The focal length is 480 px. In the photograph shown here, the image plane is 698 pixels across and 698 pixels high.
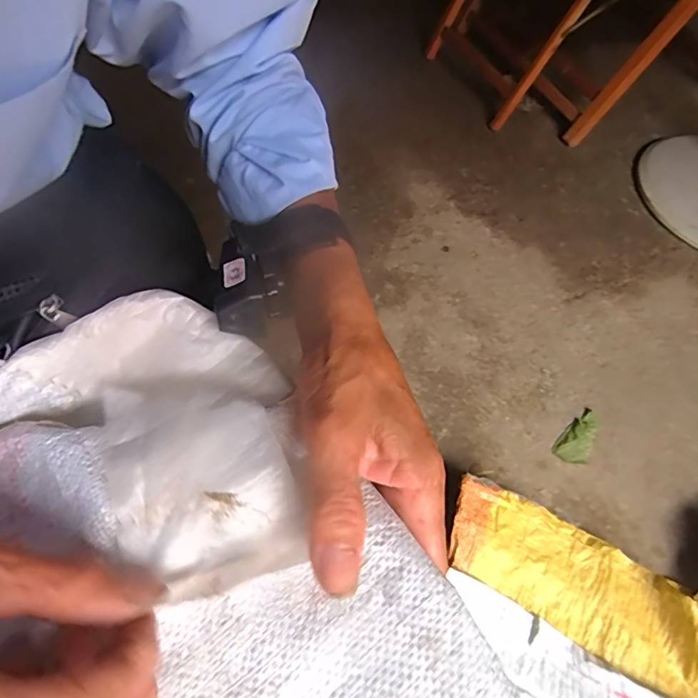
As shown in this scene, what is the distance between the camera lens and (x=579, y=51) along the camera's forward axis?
1.181 m

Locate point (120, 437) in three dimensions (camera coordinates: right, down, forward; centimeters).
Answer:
(-11.2, 4.3, 23.4)

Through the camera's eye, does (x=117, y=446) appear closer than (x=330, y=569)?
No

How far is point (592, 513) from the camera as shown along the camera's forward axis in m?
0.668

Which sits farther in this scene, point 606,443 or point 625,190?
point 625,190

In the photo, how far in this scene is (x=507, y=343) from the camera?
0.803 meters

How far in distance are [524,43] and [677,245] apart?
23.23 inches

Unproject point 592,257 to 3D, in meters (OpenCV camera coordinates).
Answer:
(0.474, -0.178, 0.924)

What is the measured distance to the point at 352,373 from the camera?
0.221 meters

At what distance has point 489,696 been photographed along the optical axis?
17.8 centimetres

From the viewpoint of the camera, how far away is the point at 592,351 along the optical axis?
80.1cm

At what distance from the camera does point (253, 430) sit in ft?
0.774

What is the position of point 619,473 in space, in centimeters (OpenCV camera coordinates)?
(39.8, 18.3, 69.8)

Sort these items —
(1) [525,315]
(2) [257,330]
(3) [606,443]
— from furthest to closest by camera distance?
(1) [525,315] > (3) [606,443] > (2) [257,330]

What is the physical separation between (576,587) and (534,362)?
0.336 m

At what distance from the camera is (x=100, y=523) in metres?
0.211

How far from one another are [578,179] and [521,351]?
48.8 centimetres

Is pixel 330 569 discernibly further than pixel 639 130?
No

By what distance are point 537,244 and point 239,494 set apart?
2.921 ft

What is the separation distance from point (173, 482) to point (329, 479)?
0.074 meters

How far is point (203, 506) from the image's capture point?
212mm

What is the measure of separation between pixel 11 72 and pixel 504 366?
28.33 inches

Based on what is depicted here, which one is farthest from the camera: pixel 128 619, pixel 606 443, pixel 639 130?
pixel 639 130
